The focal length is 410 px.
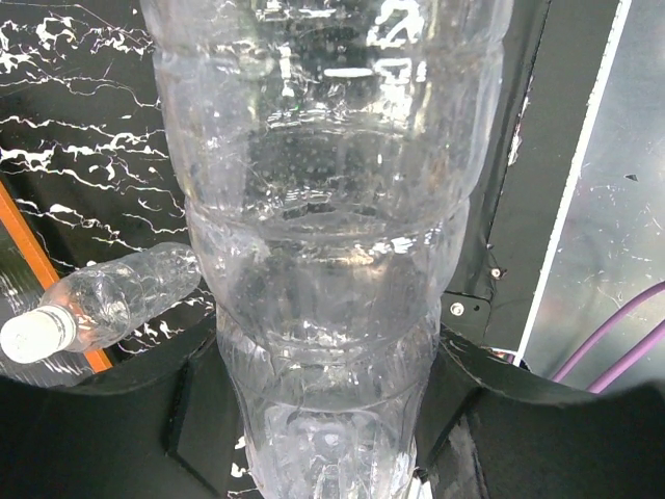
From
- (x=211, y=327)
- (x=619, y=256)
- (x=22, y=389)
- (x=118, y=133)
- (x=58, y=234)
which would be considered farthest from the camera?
(x=58, y=234)

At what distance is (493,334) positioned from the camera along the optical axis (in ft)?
1.41

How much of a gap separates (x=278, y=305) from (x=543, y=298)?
40.8 cm

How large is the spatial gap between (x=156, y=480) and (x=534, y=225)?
0.41 metres

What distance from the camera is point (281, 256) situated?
0.08m

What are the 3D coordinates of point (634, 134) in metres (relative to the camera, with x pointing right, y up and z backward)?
(0.283, 0.112, -0.378)

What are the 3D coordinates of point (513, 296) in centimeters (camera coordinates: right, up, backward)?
(18.7, -4.5, -42.0)

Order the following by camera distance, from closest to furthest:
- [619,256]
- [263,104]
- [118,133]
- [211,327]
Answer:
[263,104] → [211,327] → [619,256] → [118,133]

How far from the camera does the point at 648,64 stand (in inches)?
14.37

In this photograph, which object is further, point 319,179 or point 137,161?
point 137,161

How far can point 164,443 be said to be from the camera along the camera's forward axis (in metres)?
0.07

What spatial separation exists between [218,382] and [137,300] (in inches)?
10.43

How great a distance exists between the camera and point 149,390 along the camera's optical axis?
2.64 inches

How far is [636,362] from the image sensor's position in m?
0.42

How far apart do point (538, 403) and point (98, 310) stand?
312mm

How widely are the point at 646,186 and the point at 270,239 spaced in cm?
44.4

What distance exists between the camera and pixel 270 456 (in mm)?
104

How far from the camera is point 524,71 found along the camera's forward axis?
37.7cm

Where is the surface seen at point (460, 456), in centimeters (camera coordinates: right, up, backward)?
(2.6, -4.1, -8.2)

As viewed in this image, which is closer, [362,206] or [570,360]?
[362,206]

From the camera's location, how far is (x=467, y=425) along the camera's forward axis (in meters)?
0.08

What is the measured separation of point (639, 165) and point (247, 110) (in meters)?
0.44

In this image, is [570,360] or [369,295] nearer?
[369,295]
